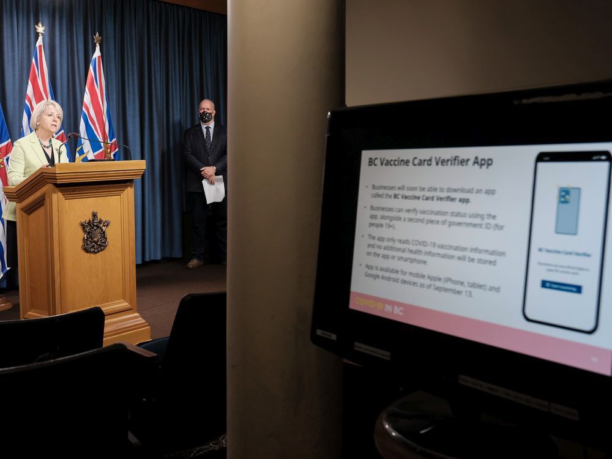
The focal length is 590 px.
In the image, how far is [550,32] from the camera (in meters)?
1.45

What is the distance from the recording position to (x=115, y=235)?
400cm

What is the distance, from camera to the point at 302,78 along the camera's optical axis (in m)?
1.14

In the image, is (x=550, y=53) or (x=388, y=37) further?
(x=388, y=37)

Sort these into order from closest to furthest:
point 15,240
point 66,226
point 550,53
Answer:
point 550,53 → point 66,226 → point 15,240

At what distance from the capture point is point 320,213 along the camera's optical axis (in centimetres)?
100

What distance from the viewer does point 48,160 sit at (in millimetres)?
5055

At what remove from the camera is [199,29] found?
24.8 ft

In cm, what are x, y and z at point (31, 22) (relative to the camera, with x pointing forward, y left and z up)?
(593, 274, 206)

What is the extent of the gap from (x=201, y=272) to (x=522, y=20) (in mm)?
5708

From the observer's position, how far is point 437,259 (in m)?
0.83

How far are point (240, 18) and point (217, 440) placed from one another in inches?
61.1

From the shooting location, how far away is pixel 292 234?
3.75ft

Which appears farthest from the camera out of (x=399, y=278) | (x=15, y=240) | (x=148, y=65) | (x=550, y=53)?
(x=148, y=65)

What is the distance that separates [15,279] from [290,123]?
559cm

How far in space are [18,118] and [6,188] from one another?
1.93m

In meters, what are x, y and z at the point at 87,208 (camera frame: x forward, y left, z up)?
(3.85, 1.41, 0.14)

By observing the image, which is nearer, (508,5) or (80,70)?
(508,5)

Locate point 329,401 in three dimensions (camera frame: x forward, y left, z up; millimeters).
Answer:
(1170, -46, -338)

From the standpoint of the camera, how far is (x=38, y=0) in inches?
235

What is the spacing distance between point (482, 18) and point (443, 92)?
0.23 meters

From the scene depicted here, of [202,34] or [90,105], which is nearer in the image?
[90,105]

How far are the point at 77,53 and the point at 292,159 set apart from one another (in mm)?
5975
